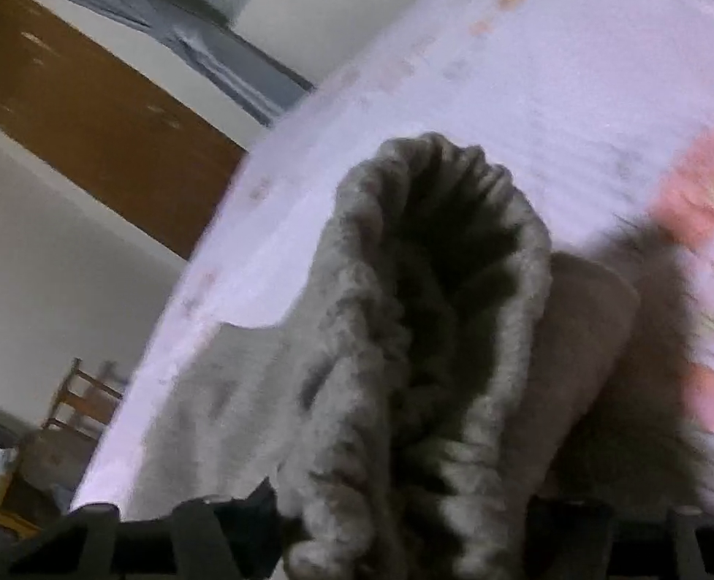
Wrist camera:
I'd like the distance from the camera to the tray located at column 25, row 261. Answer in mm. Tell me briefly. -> I can't spot any tray.
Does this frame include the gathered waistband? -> Yes.
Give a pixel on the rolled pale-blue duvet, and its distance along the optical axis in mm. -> The camera can't see the rolled pale-blue duvet from here.
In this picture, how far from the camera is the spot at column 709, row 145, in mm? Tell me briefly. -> 174 mm or so.
